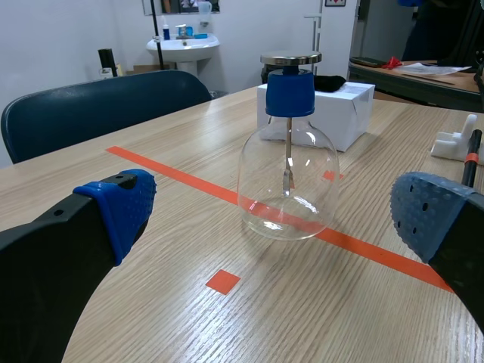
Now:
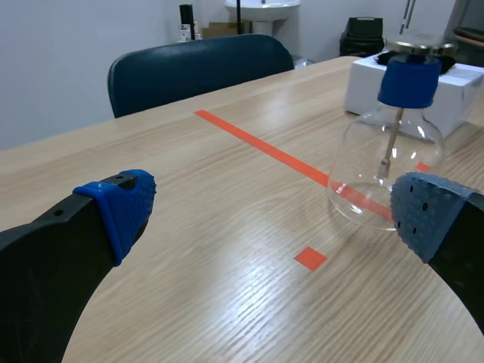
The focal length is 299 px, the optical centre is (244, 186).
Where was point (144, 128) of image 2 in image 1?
[46, 172]
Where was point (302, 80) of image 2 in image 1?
[217, 110]
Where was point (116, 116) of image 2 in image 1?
[14, 162]
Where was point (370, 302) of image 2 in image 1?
[284, 316]
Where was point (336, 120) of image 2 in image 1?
hidden
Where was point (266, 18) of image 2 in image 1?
[189, 58]
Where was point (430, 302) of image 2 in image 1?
[343, 304]
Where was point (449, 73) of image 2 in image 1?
[341, 90]
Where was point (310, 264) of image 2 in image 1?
[222, 288]
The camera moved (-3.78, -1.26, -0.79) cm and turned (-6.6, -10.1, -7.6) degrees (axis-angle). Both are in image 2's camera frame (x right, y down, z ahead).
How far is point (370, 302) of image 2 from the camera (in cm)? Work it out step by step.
Match in image 1: (284, 316)
Lens distortion: small
Without the rotation = (284, 316) rotated by (6.6, 10.1, 7.6) degrees = (321, 288)
Disparity in x = 321 - 370 = -49 px
Pixels from centre = 321 - 244 = 77 px
Depth = (focal length × move right - pixels from centre × move ahead) / disparity = (299 × (-3.78) - 77 × (-0.79)) / (-49) = (-1130.22 - (-60.83)) / (-49) = -1069.39 / (-49) = 21.8 cm
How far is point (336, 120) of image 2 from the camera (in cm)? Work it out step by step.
Match in image 1: hidden, so can't triangulate
Estimated depth ≈ 46.9 cm
